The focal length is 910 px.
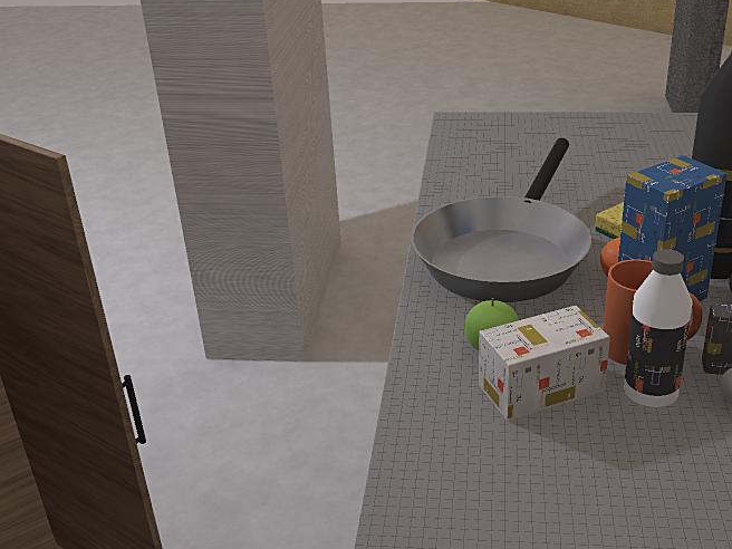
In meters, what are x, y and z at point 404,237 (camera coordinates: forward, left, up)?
(2.920, -0.125, 0.121)

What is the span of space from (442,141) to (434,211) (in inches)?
14.38

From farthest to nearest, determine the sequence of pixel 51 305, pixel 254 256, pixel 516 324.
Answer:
pixel 254 256 > pixel 51 305 > pixel 516 324

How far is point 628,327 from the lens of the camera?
996 mm

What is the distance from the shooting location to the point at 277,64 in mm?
2026

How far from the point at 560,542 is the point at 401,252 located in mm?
2052

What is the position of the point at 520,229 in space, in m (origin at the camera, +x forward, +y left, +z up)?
(1.299, -0.223, 0.065)

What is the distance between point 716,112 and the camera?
3.494 feet

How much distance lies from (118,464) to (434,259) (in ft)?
2.18

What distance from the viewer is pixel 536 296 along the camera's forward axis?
1148 millimetres

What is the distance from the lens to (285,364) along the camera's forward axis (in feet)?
7.76

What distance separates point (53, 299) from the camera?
139.8cm

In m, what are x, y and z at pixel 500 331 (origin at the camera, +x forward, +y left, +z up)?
(0.964, -0.144, -0.062)

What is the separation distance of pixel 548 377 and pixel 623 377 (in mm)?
114

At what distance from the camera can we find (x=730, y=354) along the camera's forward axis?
0.98 meters

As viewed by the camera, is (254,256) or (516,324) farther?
(254,256)

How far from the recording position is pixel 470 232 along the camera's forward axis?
51.35 inches

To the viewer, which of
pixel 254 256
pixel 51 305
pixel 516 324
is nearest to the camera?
pixel 516 324

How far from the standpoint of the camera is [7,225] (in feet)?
4.53

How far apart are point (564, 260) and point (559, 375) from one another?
1.017 ft

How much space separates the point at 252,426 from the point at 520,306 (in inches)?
45.83
